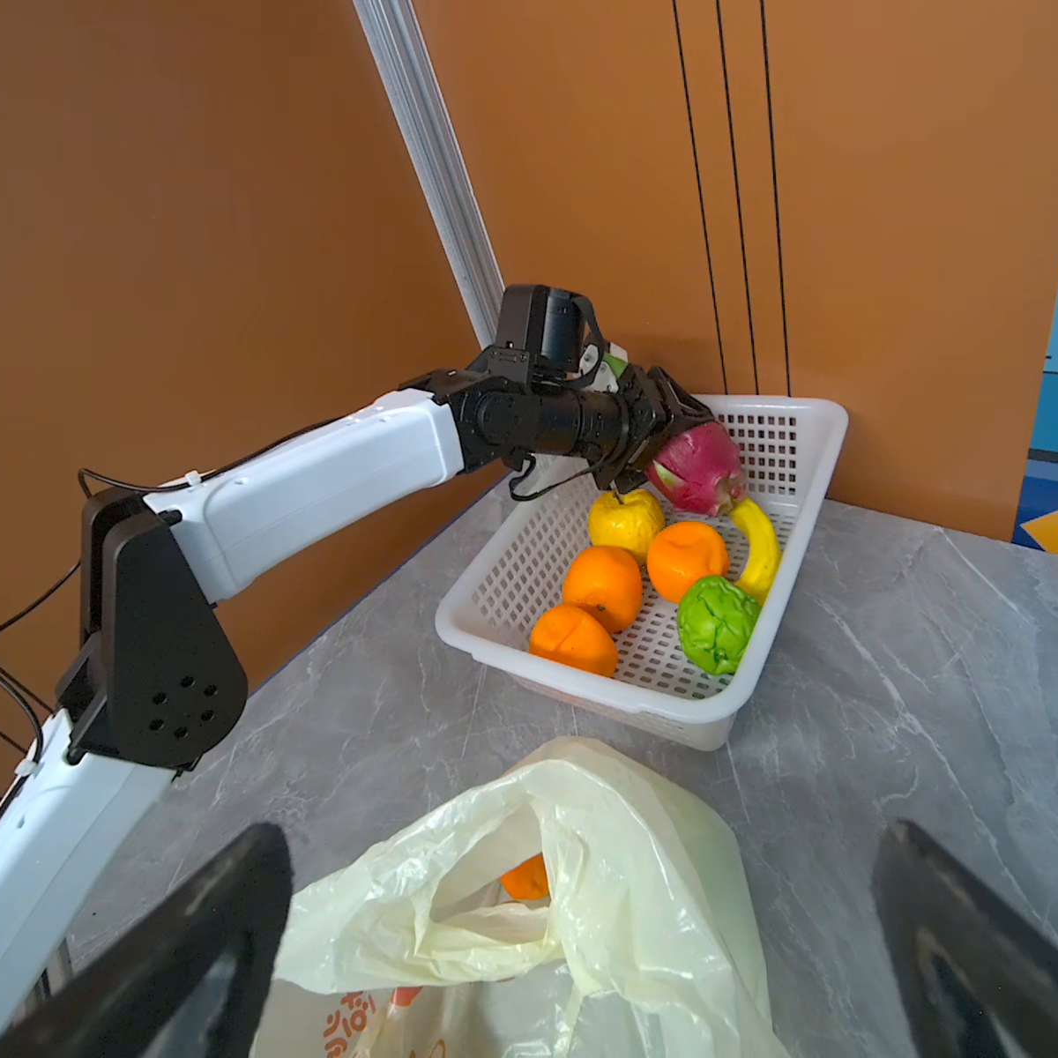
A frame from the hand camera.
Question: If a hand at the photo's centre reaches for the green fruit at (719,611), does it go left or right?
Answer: Right.

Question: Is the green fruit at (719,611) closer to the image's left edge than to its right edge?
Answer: No.

